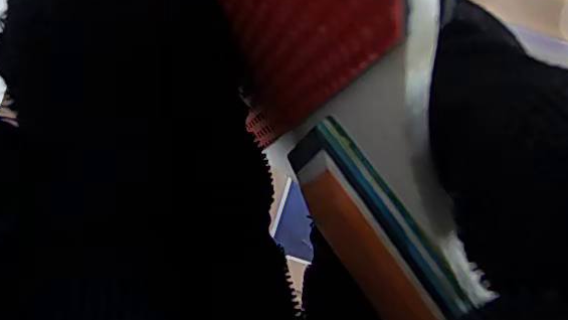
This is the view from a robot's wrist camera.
What's the distance to point x=532, y=117 from the camera position?
2.6 in

What's the distance from my viewpoint to point x=364, y=133?
3.2 in

What's the camera's distance to point x=488, y=103?
2.7 in

